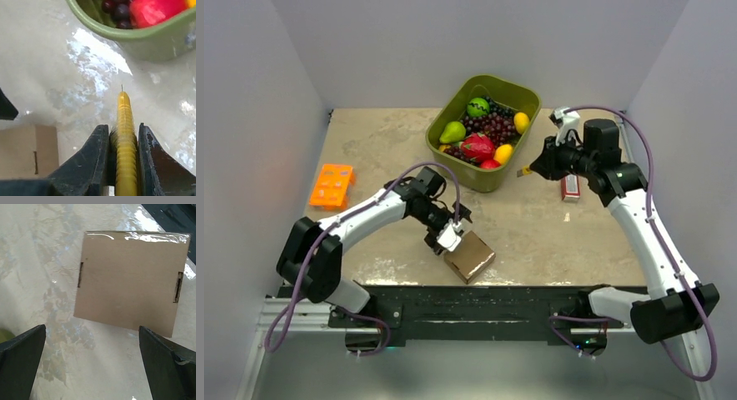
[request] Which of the spot at (16, 66) and the spot at (0, 165) is the camera farther from?
[reply] spot at (16, 66)
[request] Depth of the spot at (29, 72) from the viewer (cm)? Just the number.
[reply] 49.0
[request] From the camera, how far is the spot at (11, 18) (cm)? Just the number.
[reply] 51.8
[request] Estimate the camera's range to the spot at (163, 86). Give it in cm. Just the number.
[reply] 41.7
[request] what is distance of the spot at (132, 194) to the camera
Give it in cm. Just the number.
[reply] 9.6
[request] Give the depth of the spot at (167, 69) relative to the camera. Give it in cm. Just the number.
[reply] 41.9
